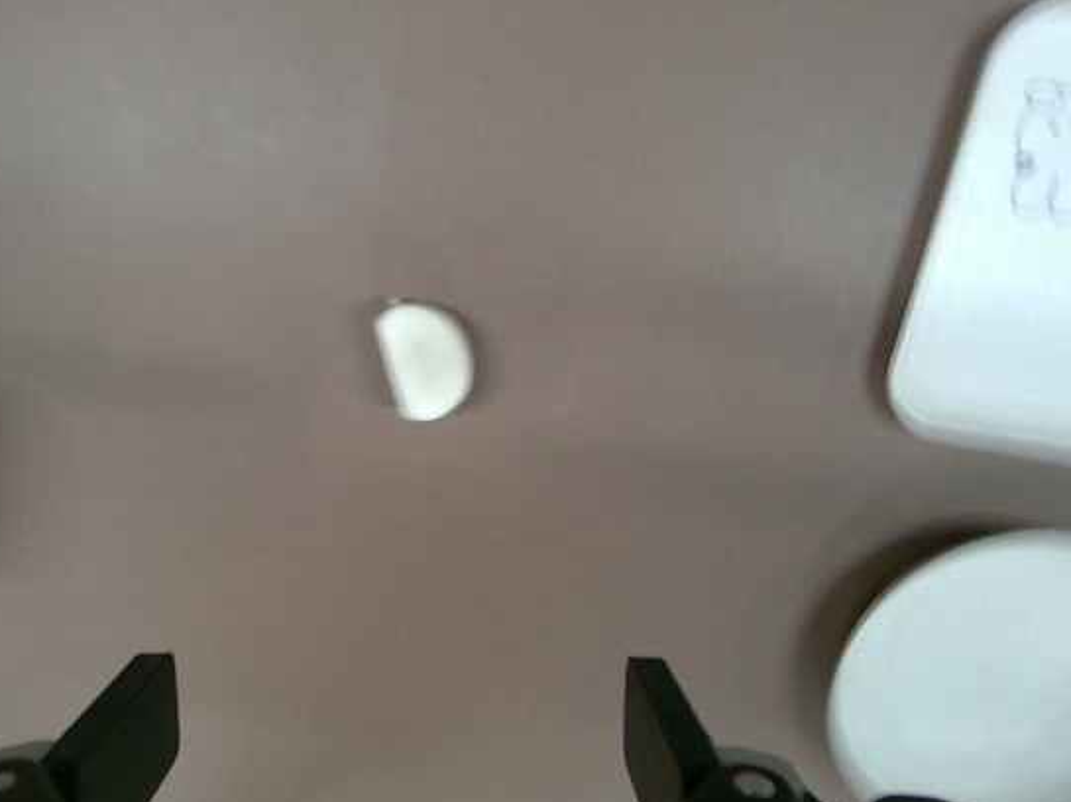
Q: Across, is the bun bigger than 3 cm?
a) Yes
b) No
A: a
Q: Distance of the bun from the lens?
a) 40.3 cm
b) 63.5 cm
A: a
